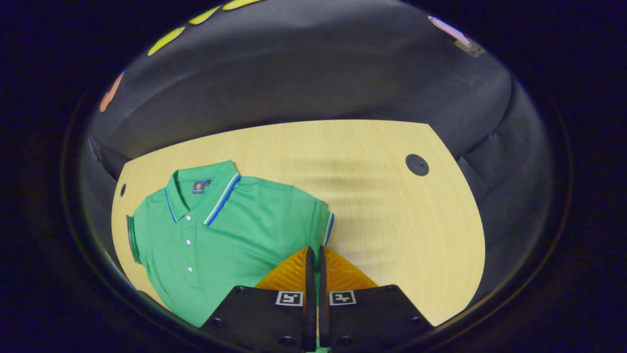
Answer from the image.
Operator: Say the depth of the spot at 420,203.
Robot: About 21.7 centimetres.
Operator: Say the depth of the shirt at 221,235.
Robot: About 18.8 centimetres.
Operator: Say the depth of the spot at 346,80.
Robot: About 23.6 centimetres.
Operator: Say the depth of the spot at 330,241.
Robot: About 19.2 centimetres.
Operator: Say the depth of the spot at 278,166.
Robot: About 25.9 centimetres.
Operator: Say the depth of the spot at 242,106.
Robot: About 26.7 centimetres.
